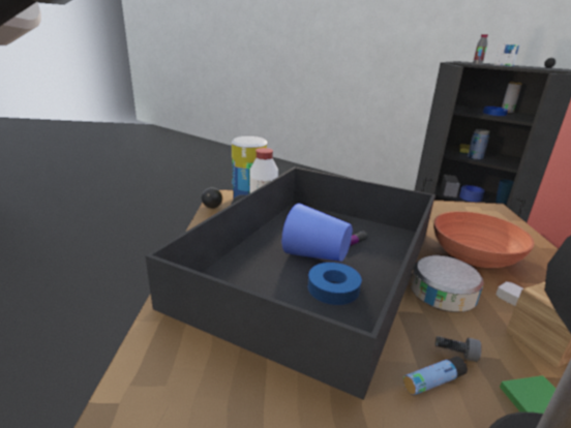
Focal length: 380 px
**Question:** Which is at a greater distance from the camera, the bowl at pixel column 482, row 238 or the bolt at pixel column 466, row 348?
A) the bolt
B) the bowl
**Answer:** B

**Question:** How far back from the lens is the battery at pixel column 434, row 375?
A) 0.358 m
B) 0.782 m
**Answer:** A

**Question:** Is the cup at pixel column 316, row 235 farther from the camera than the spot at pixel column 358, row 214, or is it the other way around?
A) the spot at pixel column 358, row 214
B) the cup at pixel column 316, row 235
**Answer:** A

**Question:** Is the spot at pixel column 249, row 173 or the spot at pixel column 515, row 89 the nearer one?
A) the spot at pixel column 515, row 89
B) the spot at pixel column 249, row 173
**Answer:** B

